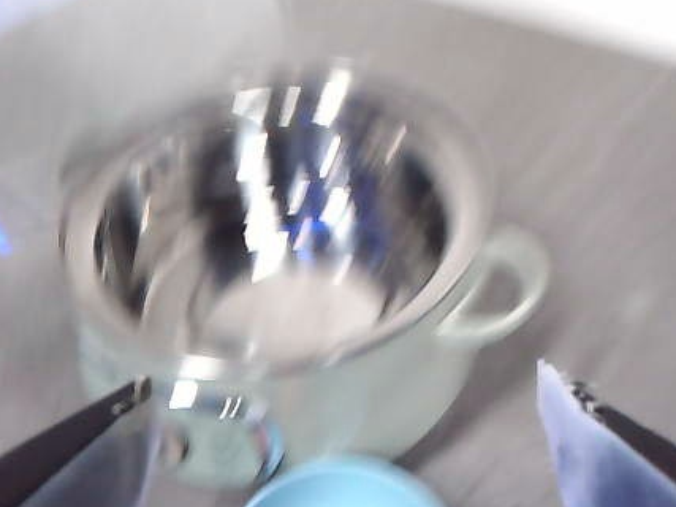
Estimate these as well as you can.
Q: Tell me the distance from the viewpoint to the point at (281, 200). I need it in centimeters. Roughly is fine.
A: 47 centimeters
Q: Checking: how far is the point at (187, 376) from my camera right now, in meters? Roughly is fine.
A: 0.33 meters
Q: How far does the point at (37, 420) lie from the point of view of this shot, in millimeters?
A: 471 millimeters
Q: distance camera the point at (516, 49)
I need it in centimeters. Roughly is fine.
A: 75 centimeters
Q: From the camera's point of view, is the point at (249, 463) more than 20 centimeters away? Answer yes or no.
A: yes
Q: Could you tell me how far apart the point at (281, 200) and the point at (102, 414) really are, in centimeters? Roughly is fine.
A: 37 centimeters
